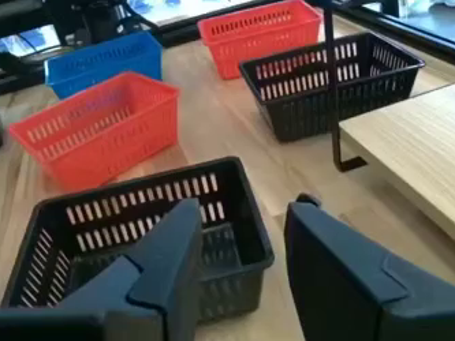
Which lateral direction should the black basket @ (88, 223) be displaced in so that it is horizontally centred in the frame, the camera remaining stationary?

Right

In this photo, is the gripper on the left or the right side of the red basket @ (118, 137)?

Right

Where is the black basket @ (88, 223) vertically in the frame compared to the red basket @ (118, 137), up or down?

Down

